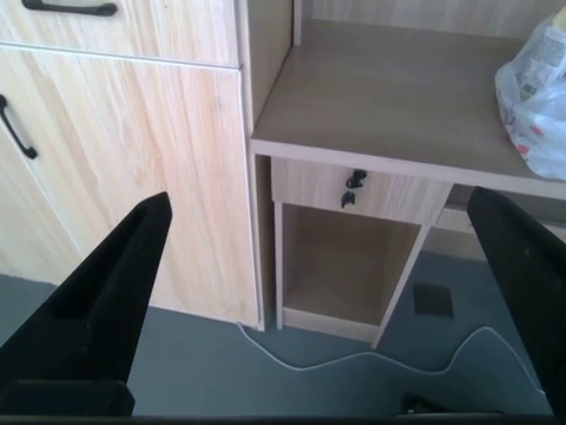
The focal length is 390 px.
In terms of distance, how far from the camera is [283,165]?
60.3cm

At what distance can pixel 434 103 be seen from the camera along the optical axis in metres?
0.634

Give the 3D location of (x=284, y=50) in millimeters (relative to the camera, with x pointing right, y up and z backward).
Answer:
(2, 291, -702)

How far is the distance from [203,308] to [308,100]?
1.875ft

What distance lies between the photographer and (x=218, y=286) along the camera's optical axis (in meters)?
0.860

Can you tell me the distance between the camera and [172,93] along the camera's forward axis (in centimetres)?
53.5

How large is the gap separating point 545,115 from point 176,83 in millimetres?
478

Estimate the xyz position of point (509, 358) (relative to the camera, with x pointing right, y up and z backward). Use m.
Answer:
(0.573, -0.369, -0.971)

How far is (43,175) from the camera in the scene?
2.301ft

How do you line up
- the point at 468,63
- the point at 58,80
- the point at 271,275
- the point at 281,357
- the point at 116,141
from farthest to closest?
the point at 281,357 → the point at 271,275 → the point at 468,63 → the point at 116,141 → the point at 58,80

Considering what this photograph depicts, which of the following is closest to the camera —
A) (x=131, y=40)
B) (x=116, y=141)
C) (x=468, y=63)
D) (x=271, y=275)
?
(x=131, y=40)

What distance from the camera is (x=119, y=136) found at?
60.4 cm

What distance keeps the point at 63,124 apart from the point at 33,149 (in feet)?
0.313

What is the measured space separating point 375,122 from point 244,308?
535mm

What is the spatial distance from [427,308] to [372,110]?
659mm

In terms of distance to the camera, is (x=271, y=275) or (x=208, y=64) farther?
(x=271, y=275)

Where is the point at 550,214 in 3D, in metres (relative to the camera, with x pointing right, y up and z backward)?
(0.419, -0.003, -0.608)

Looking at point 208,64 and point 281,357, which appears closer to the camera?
point 208,64

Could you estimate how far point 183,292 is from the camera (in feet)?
2.969

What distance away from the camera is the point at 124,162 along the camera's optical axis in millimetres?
641

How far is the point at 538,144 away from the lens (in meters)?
0.509

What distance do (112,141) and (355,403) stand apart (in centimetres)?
77.8

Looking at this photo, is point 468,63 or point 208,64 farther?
point 468,63
